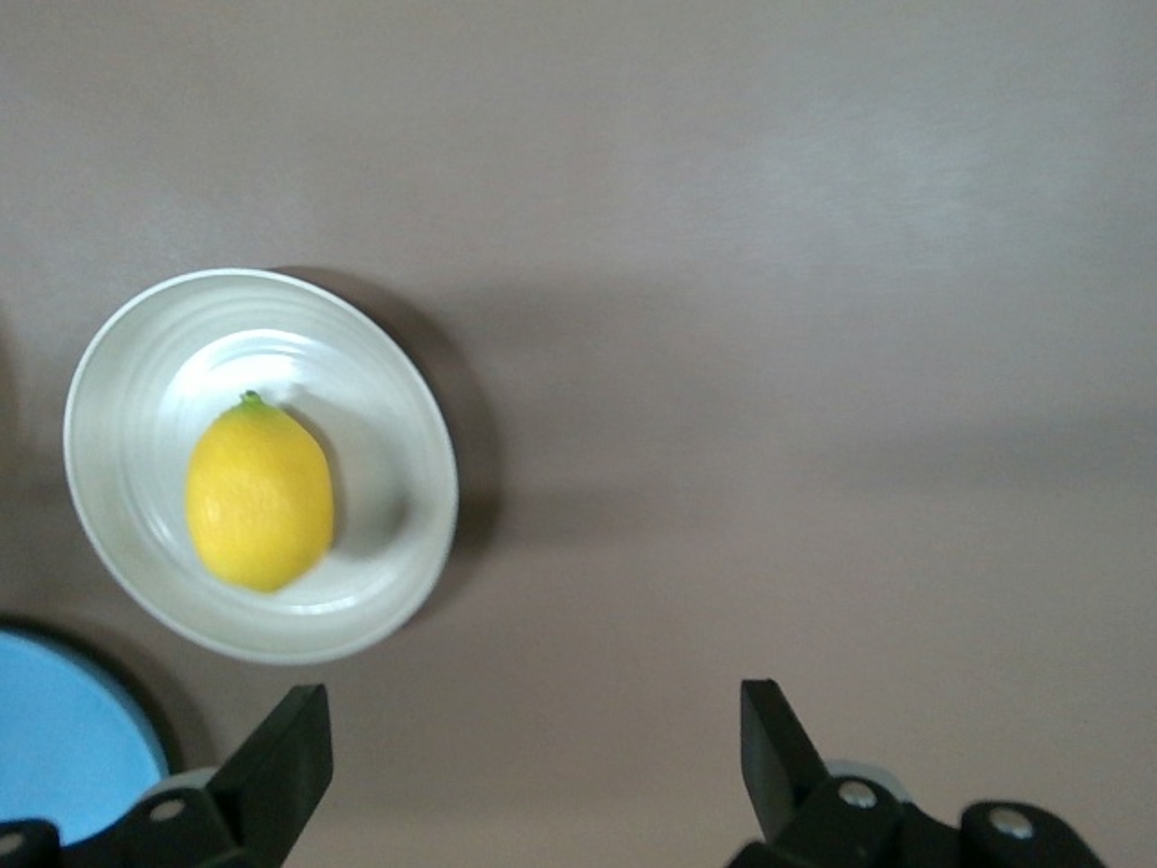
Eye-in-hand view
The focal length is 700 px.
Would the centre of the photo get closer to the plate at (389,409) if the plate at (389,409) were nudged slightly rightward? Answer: yes
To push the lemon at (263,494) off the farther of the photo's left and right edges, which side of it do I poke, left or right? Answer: left
